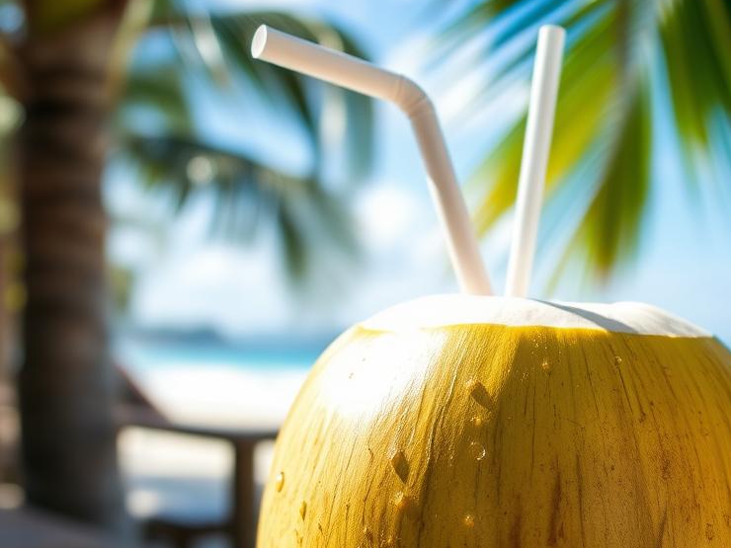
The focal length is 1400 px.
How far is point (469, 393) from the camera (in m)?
0.438
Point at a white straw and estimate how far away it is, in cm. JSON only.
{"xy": [421, 128], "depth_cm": 49.2}
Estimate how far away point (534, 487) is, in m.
0.426
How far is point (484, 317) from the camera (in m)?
0.456
